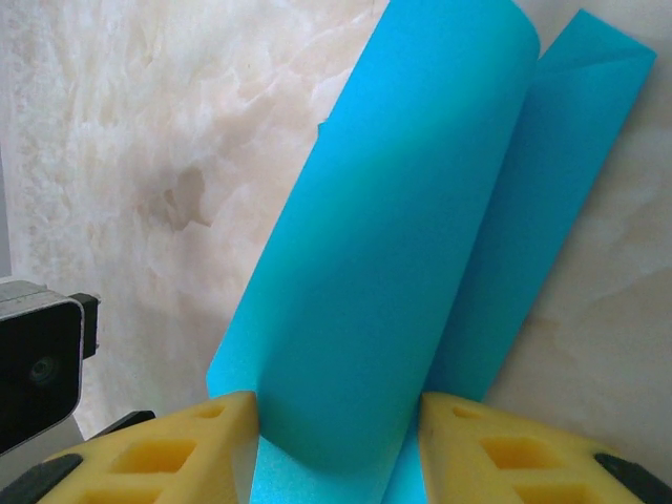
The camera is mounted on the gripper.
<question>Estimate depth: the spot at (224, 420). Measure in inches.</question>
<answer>3.0 in.</answer>
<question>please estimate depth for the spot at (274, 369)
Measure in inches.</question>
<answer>3.7 in.</answer>
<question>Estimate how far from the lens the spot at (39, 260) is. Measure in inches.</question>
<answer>16.5 in.</answer>
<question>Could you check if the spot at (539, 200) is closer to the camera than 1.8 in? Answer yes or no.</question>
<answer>No.</answer>
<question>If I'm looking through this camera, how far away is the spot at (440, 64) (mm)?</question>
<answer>78 mm.</answer>
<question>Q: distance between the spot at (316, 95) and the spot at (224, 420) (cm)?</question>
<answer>9.3 cm.</answer>
